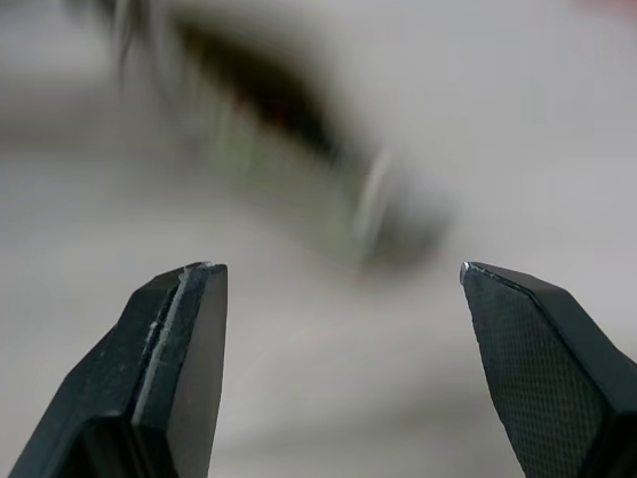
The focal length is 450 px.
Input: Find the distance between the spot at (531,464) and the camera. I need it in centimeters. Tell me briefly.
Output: The distance from the camera to the spot at (531,464) is 7.5 cm.
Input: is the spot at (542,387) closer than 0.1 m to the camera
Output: yep
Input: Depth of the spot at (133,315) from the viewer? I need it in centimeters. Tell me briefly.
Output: Along the camera's viewing axis, the spot at (133,315) is 6.8 cm out.
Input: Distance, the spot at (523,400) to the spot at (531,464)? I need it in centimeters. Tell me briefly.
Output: The real-world distance between the spot at (523,400) and the spot at (531,464) is approximately 1.0 cm.
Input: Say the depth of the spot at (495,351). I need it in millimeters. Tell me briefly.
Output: In camera coordinates, the spot at (495,351) has a depth of 89 mm.
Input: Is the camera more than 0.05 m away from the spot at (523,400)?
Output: yep
